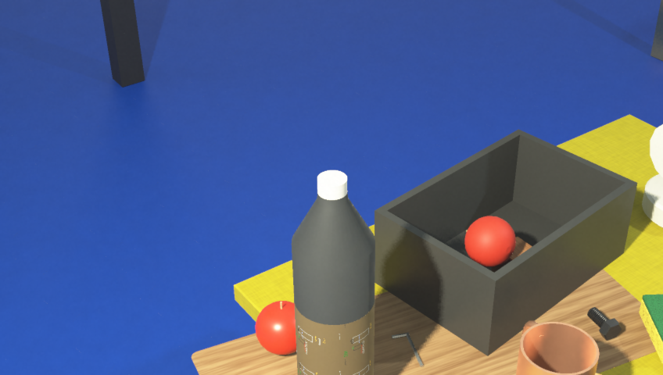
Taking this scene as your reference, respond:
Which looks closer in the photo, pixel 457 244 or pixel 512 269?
pixel 512 269

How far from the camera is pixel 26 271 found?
2.44 meters

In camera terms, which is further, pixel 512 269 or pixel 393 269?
pixel 393 269

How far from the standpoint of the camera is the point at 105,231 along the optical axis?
258.4 centimetres

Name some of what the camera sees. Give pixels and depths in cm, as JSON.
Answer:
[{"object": "bolt", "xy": [604, 324], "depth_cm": 118.9}, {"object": "hex key", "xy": [411, 344], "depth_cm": 119.0}]

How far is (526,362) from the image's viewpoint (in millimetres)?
1026

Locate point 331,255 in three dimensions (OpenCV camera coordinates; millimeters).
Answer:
(0, 69, 955)

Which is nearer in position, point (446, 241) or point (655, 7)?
point (446, 241)

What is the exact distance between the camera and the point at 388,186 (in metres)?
2.75

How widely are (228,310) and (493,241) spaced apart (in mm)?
1203

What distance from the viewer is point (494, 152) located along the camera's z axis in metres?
1.36

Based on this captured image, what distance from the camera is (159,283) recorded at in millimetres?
2397

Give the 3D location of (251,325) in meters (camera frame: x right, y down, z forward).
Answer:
(-0.191, 0.329, 2.260)

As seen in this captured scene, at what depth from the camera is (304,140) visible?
2971 millimetres

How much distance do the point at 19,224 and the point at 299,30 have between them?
4.779 ft

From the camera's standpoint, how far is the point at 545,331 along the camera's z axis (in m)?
1.08

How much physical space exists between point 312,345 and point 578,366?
0.31 meters

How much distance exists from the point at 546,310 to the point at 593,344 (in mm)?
201
